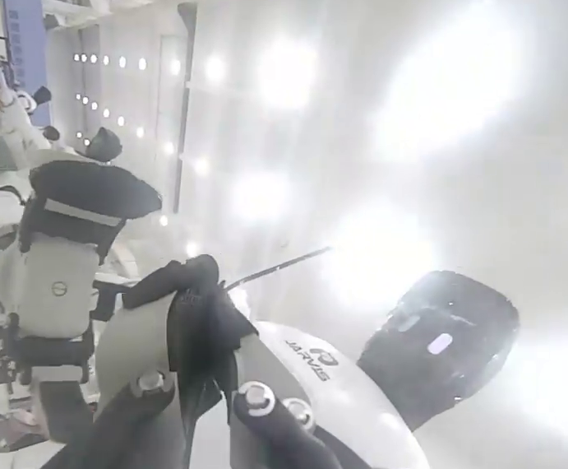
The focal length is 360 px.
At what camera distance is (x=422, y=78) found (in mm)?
4142

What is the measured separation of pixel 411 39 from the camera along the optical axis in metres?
4.224

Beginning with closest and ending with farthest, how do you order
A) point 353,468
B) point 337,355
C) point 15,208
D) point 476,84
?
point 353,468 < point 337,355 < point 15,208 < point 476,84

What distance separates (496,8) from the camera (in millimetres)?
3876

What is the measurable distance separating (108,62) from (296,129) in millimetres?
4197

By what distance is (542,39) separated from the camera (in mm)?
3680

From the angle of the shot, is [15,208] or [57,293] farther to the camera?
[15,208]

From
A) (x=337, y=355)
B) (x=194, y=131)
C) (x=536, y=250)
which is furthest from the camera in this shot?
(x=194, y=131)

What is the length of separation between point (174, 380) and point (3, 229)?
0.232 meters

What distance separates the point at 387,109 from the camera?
169.01 inches

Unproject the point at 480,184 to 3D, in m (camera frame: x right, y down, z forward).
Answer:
(1.662, -0.361, 3.807)

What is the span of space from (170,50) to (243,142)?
2.125 metres

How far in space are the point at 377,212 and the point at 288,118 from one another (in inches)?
64.36

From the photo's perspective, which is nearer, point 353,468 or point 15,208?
point 353,468

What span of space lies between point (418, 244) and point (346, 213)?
33.04 inches

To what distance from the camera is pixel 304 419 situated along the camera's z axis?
3.25 inches

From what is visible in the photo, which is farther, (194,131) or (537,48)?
(194,131)

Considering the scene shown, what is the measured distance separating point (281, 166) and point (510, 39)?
2.305 meters

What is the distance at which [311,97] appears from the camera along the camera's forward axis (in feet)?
15.614

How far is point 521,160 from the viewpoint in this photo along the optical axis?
3.669 metres

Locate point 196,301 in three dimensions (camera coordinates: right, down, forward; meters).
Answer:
(-0.028, 0.021, 0.109)

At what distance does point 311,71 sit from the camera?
4761 mm

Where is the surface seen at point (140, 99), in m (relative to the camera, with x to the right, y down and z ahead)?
(-2.560, -2.264, 6.508)
